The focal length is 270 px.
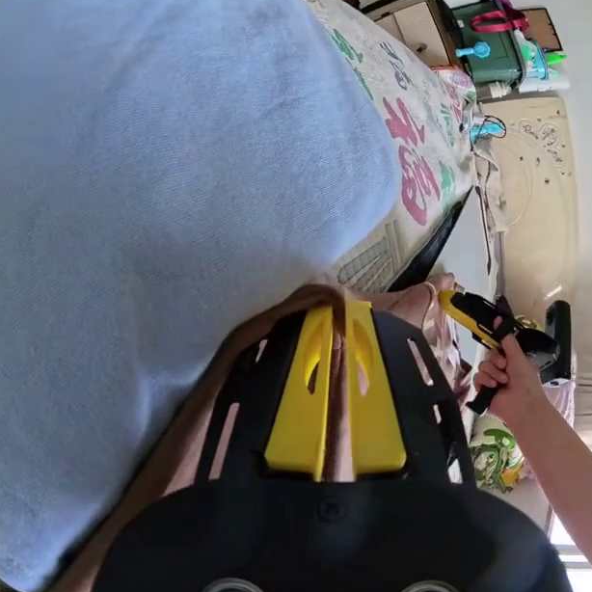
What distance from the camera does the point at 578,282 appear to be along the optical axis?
4.679 feet

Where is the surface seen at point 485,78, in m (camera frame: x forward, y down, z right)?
(1.127, -1.473, 1.178)

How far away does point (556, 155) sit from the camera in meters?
1.18

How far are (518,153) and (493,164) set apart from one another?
0.48 metres

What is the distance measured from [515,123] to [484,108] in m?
0.26

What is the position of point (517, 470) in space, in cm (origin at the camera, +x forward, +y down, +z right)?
(108.5, 112.0, 132.5)

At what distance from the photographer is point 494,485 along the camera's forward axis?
3.983ft

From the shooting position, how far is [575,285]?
1450 mm

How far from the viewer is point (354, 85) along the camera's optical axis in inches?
7.21

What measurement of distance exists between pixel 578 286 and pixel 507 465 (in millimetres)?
1617

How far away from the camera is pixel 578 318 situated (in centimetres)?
150.9

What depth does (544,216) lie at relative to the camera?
142.2 centimetres

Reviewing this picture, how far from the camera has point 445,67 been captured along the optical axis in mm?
994

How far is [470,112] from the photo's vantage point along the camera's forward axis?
101.2 cm

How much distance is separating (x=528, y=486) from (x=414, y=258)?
2020mm

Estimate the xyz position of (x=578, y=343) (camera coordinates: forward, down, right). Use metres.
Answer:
(1.569, 0.461, 2.598)
